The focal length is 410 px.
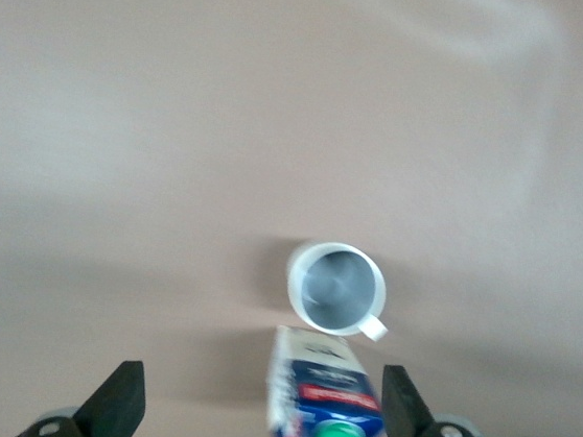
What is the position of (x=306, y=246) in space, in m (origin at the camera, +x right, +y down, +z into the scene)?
(0.017, 0.032, 0.452)

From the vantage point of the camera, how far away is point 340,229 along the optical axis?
0.454 m

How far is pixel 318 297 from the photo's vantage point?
451 mm

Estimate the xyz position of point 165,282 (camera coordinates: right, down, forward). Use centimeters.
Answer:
(-13.9, 7.1, 44.5)

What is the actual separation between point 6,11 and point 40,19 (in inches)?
1.34

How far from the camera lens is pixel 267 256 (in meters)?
0.450

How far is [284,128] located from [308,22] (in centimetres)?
11.8

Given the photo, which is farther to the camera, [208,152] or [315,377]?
[208,152]

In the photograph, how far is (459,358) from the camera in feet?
1.525

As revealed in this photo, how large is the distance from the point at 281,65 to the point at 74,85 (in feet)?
0.732

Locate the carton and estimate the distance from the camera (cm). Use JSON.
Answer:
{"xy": [323, 418], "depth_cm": 27.3}

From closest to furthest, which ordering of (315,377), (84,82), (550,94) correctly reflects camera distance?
(315,377)
(84,82)
(550,94)

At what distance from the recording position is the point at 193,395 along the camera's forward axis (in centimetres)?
44.9

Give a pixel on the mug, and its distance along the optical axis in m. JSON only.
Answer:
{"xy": [337, 288], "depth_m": 0.453}

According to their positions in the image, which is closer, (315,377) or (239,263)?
(315,377)

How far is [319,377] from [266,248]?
6.51 inches

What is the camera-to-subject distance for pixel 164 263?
17.49 inches

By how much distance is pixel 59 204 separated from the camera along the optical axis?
437 millimetres

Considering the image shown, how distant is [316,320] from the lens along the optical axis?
1.244 feet
